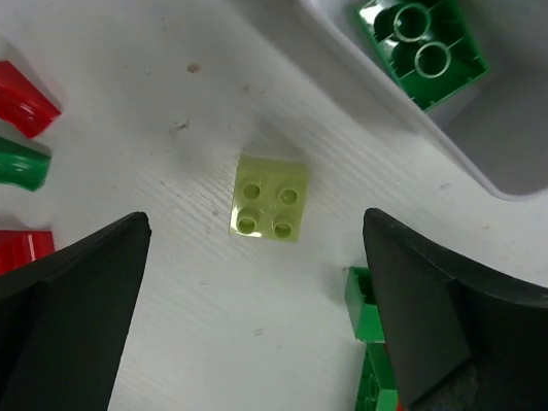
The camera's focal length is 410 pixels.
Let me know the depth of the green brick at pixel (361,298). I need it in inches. Roughly 7.3in.
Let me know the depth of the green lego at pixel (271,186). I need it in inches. Roughly 6.9in.
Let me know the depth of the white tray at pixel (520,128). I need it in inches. Roughly 5.5in.
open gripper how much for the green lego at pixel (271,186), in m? It measures about 0.030m.
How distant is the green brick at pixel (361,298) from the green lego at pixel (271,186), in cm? They're about 6.7cm apart.
